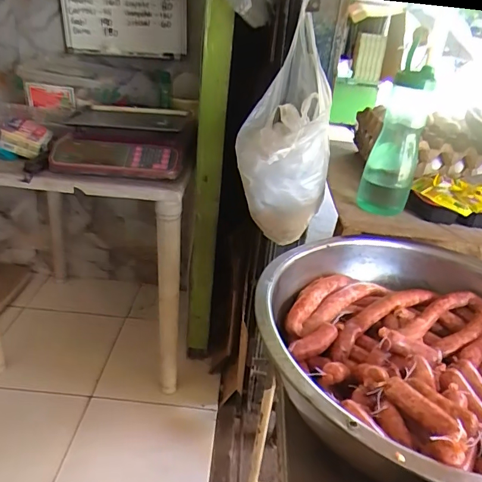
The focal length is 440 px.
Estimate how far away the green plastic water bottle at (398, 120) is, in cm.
77.3
